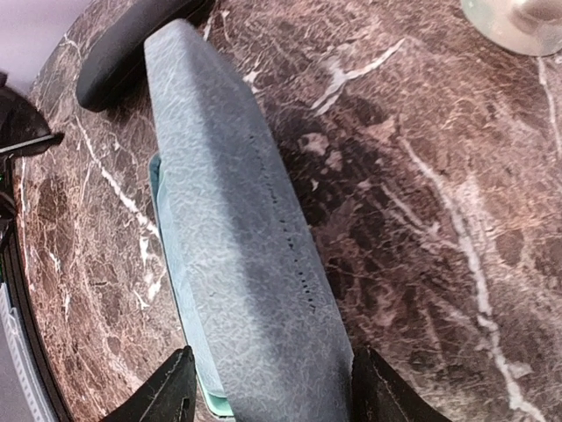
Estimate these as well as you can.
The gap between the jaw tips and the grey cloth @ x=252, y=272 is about 0.046 m.
